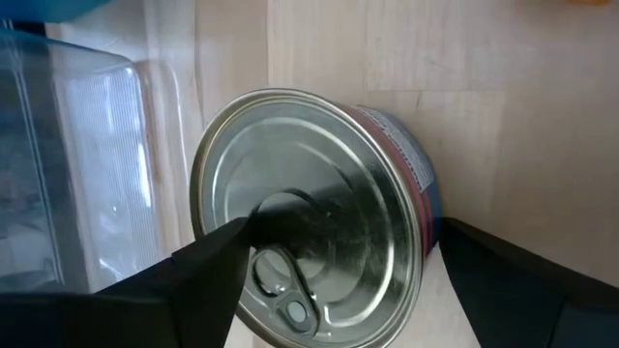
- point (472,320)/point (120,16) farther from lens: Point (120,16).
- point (339,79)/point (603,124) farther from lens: Point (339,79).
- point (521,224) range from camera: 9cm.
- point (572,84) z-depth: 8cm.
- depth reading for point (266,214): 10cm.
